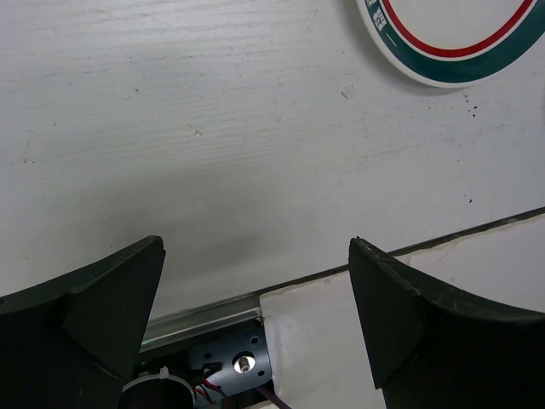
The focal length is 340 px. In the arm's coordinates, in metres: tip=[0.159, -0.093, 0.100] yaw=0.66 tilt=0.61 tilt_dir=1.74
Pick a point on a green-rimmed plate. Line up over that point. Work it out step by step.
Green-rimmed plate: pixel (445, 43)
Going straight down, the gripper lands at: (218, 187)
Gap right in the image ~ 0.163 m
Gap up in the image ~ 0.095 m
Image right, in the arm's axes = (cos(yaw), sin(yaw)) = (cos(0.66), sin(0.66)) = (0.790, 0.613)
Image up, in the arm's axes = (-sin(yaw), cos(yaw)) = (-0.613, 0.790)
Move = gap right * image right + gap up * image up = 0.163 * (0.790, 0.613) + 0.095 * (-0.613, 0.790) = (0.071, 0.175) m
Target = tip + move = (0.159, -0.093) + (0.071, 0.175) = (0.230, 0.082) m
Distance to move = sqrt(0.071**2 + 0.175**2) = 0.189 m
Lined up to begin with (within 0.02 m)? 0.189 >= 0.02, so no
